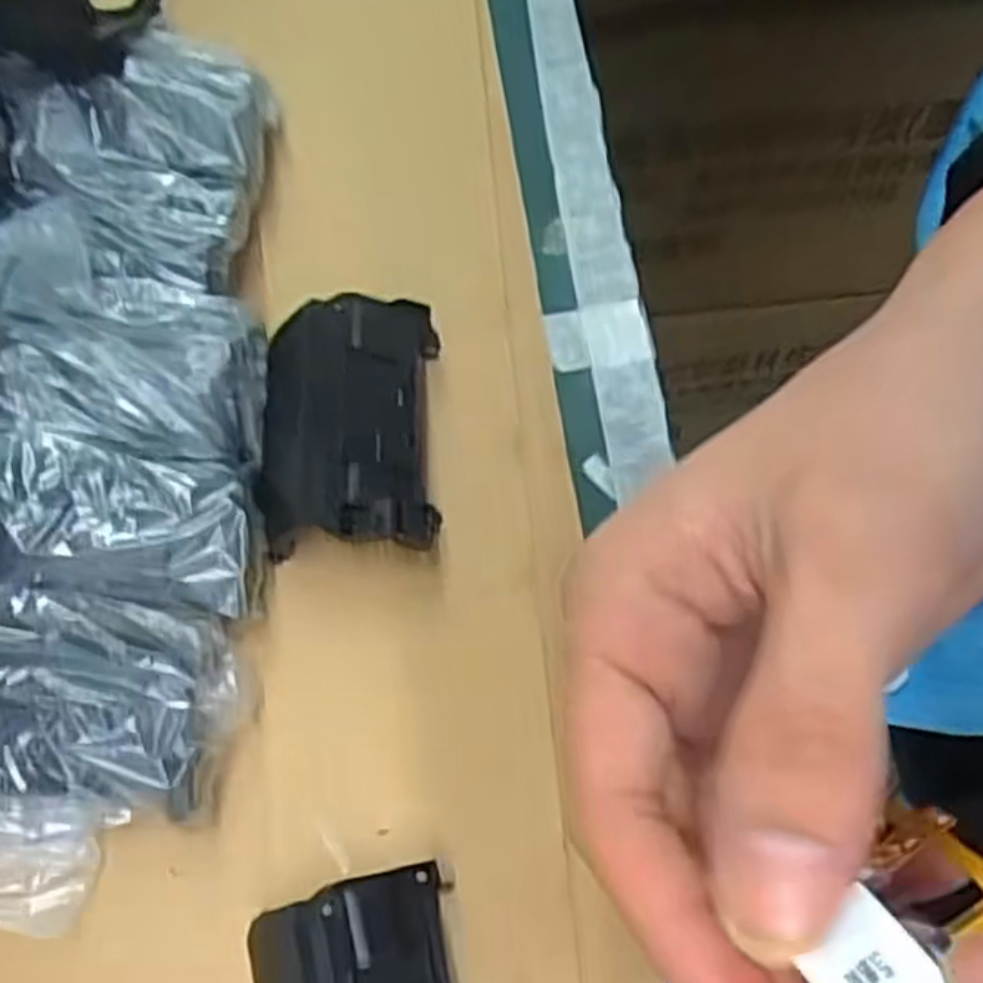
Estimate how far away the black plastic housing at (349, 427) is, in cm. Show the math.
Endpoints: (349, 292), (349, 541)
Physical size ≈ 6.7 cm
Size in pixels = 541 − 292 = 249 px
Focal length ≈ 990 px
Distance from the camera = focal length × physical size ÷ size in pixels = 990 × 6.7 ÷ 249 = 26.6 cm
